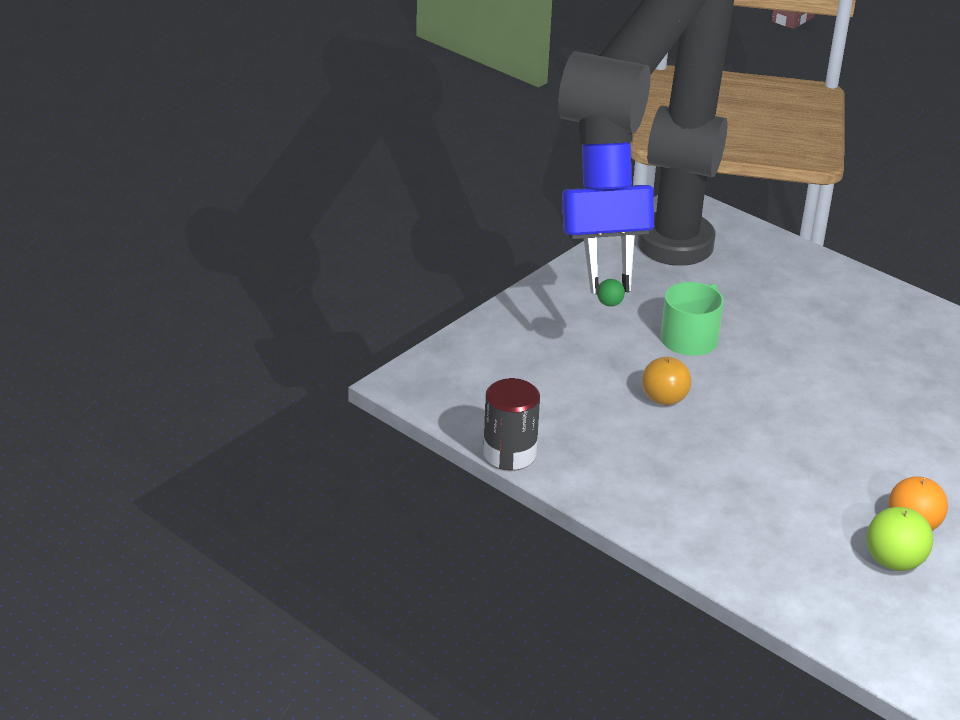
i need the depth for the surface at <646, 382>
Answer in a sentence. The depth is 2.42 meters.
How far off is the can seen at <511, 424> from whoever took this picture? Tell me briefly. Roughly 2.27 meters.
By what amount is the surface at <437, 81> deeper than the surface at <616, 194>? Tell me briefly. Around 2.32 meters, I think.
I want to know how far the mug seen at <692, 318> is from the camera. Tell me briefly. Somewhere near 2.51 meters.
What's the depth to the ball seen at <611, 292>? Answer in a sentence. The depth is 2.38 meters.
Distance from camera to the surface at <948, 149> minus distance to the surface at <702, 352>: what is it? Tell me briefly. About 1.90 meters further away.
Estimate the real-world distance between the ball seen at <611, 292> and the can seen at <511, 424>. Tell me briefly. About 0.26 meters.
